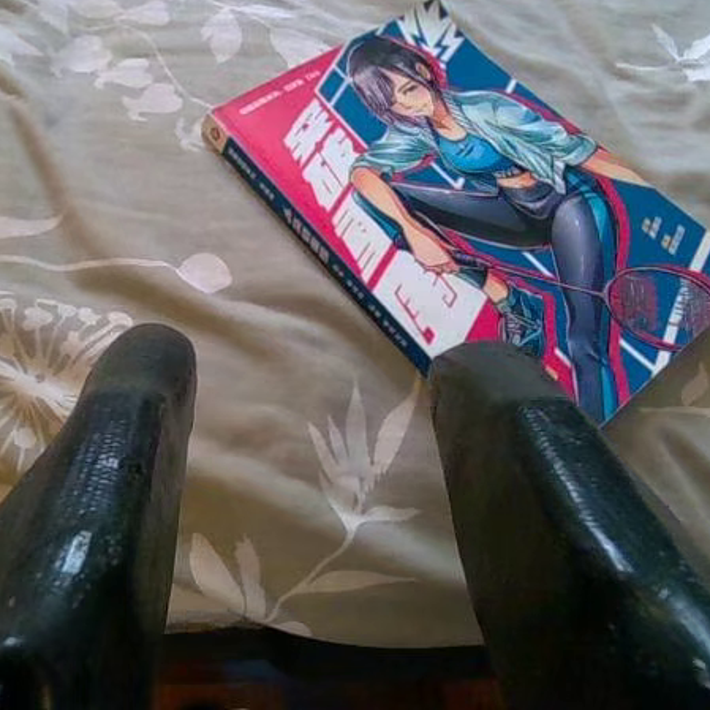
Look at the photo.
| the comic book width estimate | 20.3 centimeters |
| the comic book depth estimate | 27.0 centimeters |
